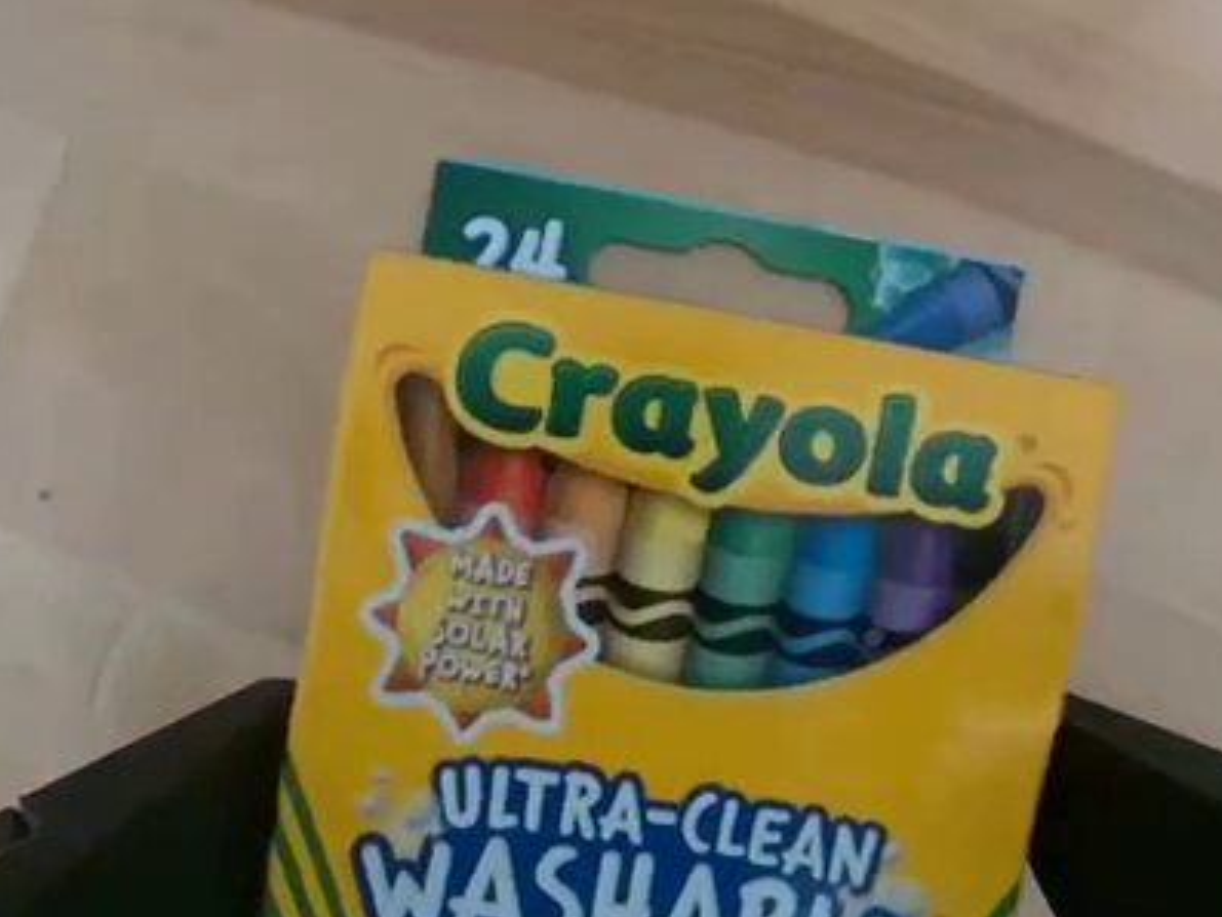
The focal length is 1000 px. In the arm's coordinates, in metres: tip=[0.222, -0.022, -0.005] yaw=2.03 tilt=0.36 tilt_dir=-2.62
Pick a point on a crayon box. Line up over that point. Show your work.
Crayon box: at (647, 881)
Going straight down, the gripper lands at: (664, 715)
Offset right in the image ≈ -0.004 m
Offset up in the image ≈ -0.009 m
Image right, in the arm's axes = (cos(yaw), sin(yaw)) = (cos(2.03), sin(2.03)) = (-0.443, 0.896)
Image up, in the arm's axes = (-sin(yaw), cos(yaw)) = (-0.896, -0.443)
Move = offset right × image right + offset up × image up = -0.004 × (-0.443, 0.896) + (-0.009) × (-0.896, -0.443) = (0.010, 0.000) m
Goal = tip + move = (0.222, -0.022) + (0.010, 0.000) = (0.232, -0.022) m
Distance to move = √(0.010² + 0.000²) = 0.010 m
Lined up to begin with (within 0.02 m)? 0.010 < 0.02, so yes
